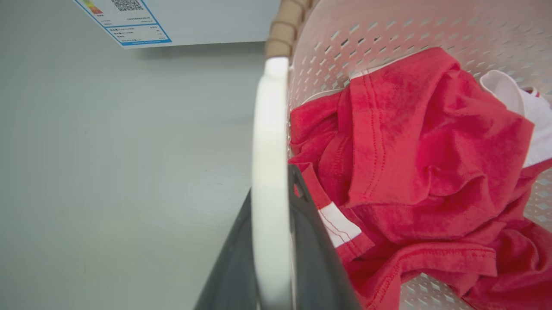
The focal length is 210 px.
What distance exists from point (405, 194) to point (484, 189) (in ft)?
0.199

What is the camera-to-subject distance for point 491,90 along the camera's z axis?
7.35 inches

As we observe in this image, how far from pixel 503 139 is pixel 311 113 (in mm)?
144

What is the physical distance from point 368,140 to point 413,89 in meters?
0.051

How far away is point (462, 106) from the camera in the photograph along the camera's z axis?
0.153 meters

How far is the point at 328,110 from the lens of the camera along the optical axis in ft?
0.572

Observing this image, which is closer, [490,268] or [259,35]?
[490,268]

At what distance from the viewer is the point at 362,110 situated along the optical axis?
14.9 cm

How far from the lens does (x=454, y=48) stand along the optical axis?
17.3 centimetres

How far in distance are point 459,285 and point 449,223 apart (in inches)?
2.02

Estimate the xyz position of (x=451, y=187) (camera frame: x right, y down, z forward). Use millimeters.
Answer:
(131, 17, 155)

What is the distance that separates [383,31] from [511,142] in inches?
4.81

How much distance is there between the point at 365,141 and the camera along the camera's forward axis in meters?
0.144

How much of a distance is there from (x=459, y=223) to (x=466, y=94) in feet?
0.330

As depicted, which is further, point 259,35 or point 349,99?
point 259,35

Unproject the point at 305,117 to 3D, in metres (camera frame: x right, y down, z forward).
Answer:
(0.024, -0.039, 0.174)

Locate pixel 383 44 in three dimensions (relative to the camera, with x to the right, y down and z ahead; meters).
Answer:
(0.083, -0.095, 0.162)

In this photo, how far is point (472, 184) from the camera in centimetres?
15.2

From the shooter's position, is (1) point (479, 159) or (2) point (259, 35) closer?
(1) point (479, 159)

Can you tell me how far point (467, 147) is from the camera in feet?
0.504

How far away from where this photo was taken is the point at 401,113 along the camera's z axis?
0.478ft
